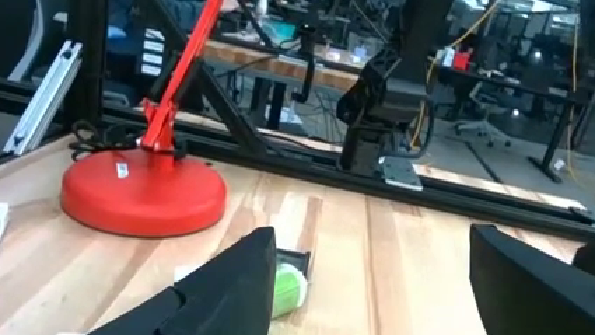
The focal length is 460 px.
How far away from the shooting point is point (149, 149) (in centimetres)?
43.1

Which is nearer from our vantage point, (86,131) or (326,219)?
(326,219)

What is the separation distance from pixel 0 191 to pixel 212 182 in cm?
18.1

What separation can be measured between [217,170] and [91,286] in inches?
10.21

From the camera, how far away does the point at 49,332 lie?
284 mm

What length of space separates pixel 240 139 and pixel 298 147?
0.308ft

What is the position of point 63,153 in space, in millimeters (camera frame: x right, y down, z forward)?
(-256, -15, 526)

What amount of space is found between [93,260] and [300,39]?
5.128 ft

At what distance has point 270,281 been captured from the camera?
0.10 m

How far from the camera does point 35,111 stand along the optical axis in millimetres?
525

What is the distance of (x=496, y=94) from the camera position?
4.50m

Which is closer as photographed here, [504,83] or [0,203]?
[0,203]

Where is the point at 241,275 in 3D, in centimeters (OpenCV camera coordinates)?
(-1.0, 1.9, 8.1)

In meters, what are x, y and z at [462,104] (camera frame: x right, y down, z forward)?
(1.717, -0.655, 4.609)

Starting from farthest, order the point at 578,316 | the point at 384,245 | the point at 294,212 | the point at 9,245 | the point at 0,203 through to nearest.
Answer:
the point at 294,212
the point at 384,245
the point at 0,203
the point at 9,245
the point at 578,316

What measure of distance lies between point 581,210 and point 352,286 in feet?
1.48

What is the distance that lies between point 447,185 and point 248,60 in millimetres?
1083

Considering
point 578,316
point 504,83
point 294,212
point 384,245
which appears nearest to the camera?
point 578,316

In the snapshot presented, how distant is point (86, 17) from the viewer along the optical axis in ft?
1.82

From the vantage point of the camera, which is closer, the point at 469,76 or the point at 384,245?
the point at 384,245

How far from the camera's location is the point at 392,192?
58.7cm

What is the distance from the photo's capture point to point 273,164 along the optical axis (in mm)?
593

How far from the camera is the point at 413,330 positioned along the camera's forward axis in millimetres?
344
